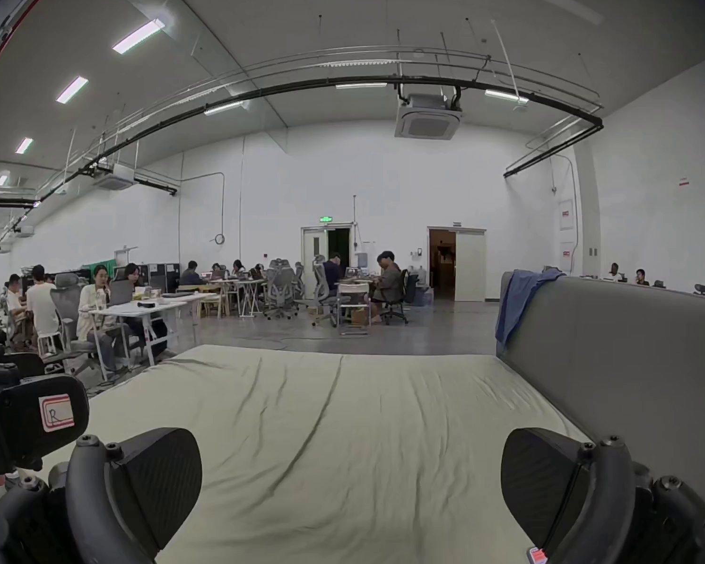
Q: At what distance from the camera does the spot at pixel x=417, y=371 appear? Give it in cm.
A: It's roughly 129.2 cm from the lens.
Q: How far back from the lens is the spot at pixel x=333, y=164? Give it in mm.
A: It's roughly 7342 mm from the lens.
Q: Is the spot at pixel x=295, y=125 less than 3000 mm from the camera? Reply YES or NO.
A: NO.
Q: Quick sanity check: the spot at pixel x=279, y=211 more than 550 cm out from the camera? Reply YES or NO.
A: YES.
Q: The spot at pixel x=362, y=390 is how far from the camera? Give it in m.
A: I'd estimate 1.086 m.
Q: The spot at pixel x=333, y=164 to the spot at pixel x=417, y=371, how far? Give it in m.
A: Estimated: 7.235 m.
